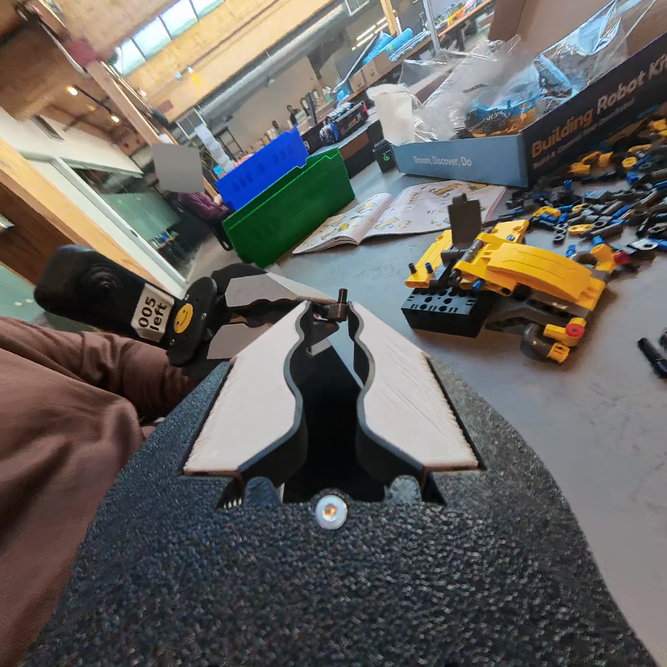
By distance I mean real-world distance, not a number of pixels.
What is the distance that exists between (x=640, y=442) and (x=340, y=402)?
16.5 cm

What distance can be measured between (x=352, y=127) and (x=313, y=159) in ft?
0.961

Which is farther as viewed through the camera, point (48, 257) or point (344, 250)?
point (48, 257)

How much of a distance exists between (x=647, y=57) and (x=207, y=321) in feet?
1.473

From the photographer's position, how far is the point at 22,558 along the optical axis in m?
0.165

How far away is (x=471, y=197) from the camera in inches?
13.60

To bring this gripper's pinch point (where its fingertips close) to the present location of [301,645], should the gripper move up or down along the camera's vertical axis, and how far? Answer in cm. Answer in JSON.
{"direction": "down", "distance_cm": 5.6}

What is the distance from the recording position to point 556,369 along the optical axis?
0.520ft

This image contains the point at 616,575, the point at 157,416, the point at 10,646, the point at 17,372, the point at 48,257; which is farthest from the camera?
the point at 48,257

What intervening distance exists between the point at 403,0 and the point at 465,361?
6331mm

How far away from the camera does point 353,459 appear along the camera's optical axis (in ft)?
0.609

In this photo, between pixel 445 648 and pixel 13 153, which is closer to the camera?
pixel 445 648

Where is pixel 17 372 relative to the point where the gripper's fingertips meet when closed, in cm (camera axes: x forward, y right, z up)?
(9.3, -27.7, -4.8)

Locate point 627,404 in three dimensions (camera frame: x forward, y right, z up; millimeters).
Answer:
(132, 138, -34)

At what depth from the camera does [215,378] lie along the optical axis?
0.087m

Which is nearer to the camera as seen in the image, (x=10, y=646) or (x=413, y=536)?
(x=413, y=536)

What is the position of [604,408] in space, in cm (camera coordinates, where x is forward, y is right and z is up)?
(13.5, 13.1, -3.6)

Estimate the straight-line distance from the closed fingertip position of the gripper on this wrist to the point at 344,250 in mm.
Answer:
312

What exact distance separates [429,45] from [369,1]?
123.97 inches

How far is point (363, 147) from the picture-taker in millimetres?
757

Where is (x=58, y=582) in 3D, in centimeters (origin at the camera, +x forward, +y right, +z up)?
(16.4, -16.1, -14.6)

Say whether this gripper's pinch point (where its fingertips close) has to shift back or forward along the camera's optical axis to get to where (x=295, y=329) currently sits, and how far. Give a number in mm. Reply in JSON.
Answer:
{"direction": "back", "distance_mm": 41}

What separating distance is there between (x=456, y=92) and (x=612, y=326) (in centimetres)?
35.2

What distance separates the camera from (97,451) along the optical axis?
23.8 centimetres

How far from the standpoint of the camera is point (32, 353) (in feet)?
0.943

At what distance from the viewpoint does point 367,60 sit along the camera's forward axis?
289.6 cm

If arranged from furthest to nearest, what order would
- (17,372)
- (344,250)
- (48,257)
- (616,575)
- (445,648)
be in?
1. (48,257)
2. (344,250)
3. (17,372)
4. (616,575)
5. (445,648)
